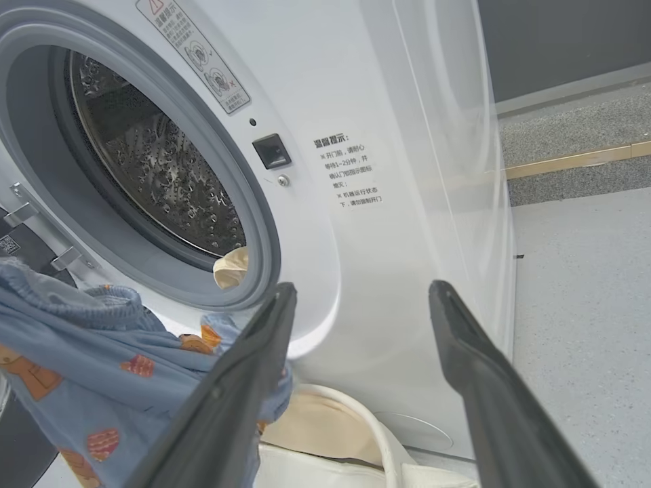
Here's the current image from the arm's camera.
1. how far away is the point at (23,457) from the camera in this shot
455 millimetres
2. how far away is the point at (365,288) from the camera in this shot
271 millimetres
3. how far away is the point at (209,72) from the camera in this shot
225 millimetres
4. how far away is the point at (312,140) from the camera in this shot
203 millimetres
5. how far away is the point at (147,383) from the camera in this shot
219 millimetres
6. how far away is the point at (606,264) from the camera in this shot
584 millimetres
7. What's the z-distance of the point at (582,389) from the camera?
449 millimetres
